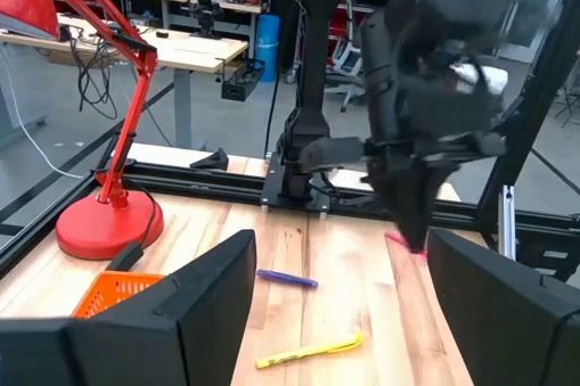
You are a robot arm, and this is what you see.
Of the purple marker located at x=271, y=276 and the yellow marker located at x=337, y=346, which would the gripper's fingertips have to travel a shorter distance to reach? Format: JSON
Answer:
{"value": "yellow marker"}
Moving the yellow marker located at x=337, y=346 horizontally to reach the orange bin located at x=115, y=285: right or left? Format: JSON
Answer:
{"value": "left"}
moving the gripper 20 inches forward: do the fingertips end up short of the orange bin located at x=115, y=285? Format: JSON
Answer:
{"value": false}
